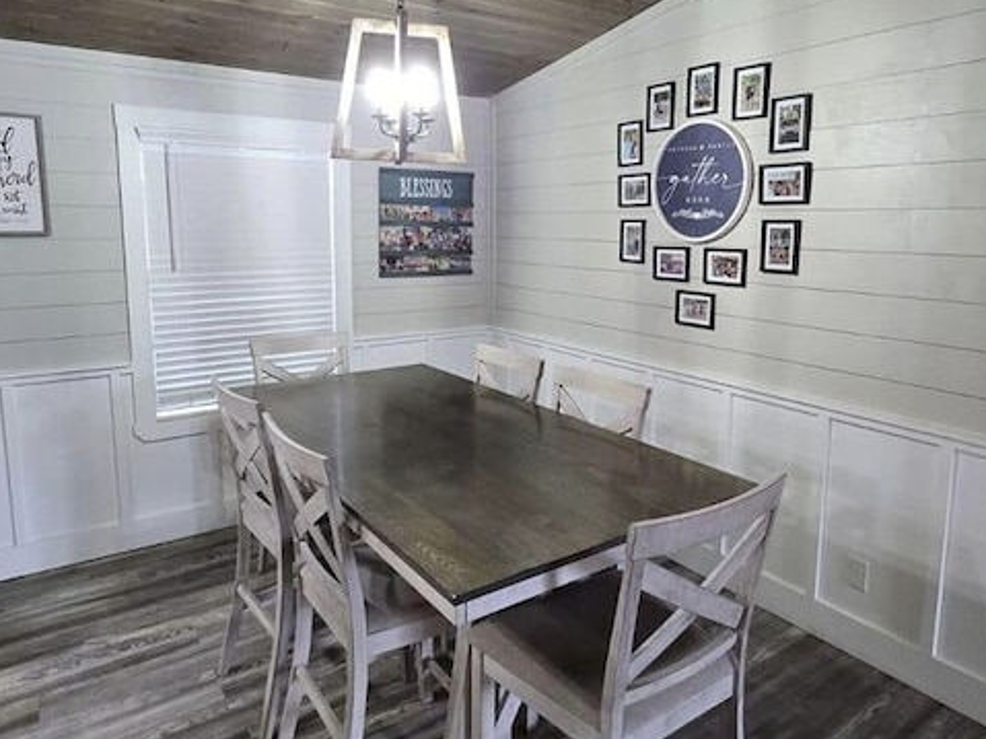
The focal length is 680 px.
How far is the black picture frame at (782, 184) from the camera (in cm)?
266.6
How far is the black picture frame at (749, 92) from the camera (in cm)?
276.8
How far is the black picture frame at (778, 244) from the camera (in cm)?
270.1
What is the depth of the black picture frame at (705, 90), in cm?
295.9
